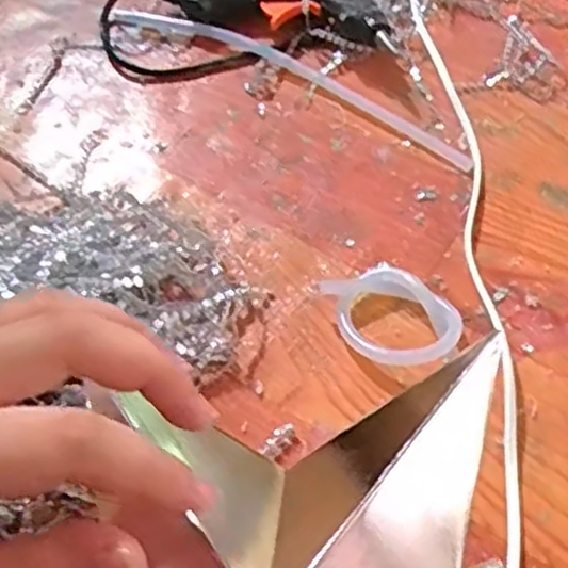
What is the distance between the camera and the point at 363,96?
0.492 m

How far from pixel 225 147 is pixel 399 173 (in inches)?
4.22

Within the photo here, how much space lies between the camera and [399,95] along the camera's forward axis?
1.601ft

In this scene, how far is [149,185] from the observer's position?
474 mm

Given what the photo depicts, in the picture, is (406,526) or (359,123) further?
(359,123)

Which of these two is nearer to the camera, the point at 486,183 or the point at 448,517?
the point at 448,517

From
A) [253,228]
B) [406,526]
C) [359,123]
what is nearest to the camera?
[406,526]

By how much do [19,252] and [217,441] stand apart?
0.132m

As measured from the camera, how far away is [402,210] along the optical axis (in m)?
0.435

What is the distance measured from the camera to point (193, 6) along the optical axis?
548 mm

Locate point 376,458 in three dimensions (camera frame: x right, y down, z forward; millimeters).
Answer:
(32, 59, 260)

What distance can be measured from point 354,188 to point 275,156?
0.174 feet

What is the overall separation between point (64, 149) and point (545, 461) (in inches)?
13.24

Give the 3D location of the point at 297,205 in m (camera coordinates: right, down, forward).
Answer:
(0.008, -0.045, 0.441)

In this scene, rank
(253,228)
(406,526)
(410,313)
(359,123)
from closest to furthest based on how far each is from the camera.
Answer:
(406,526) → (410,313) → (253,228) → (359,123)

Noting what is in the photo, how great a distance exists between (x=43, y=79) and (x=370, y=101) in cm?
21.5

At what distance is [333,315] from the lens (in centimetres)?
39.8

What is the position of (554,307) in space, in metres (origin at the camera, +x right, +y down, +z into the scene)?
(0.141, 0.012, 0.392)

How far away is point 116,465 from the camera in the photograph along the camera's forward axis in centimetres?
20.6

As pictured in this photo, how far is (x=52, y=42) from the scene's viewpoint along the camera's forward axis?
544mm

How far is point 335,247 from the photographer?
423 millimetres

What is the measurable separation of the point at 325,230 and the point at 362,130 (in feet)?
0.279

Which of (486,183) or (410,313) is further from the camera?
(486,183)
